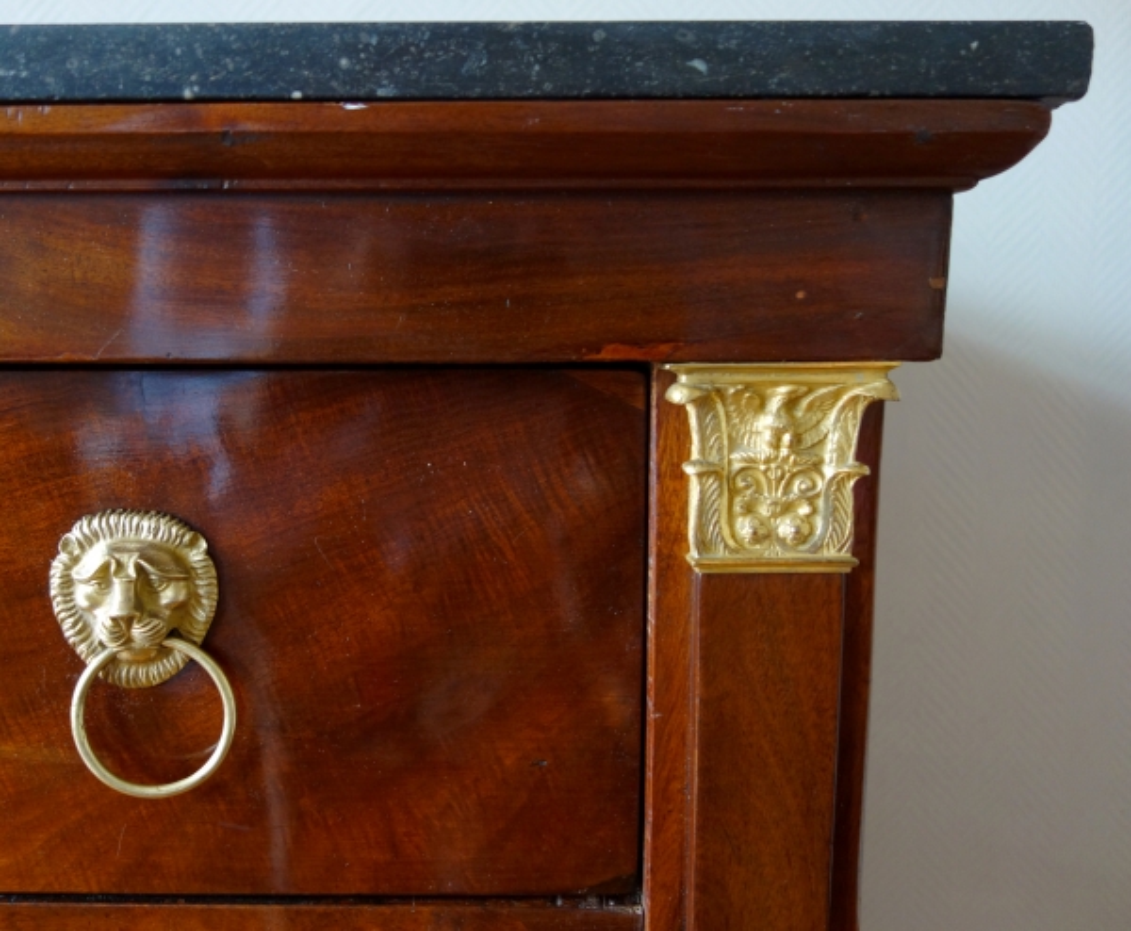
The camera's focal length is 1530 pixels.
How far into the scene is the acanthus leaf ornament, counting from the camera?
It's about 43.7 cm away.

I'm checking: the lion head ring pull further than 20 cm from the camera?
Yep

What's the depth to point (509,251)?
42.6 cm from the camera.

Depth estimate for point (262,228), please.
Its depth is about 42.7 cm.

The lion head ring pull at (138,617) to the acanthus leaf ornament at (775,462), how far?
Around 18.9 cm, point to point.

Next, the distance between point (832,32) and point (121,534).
I get 24.6 cm.

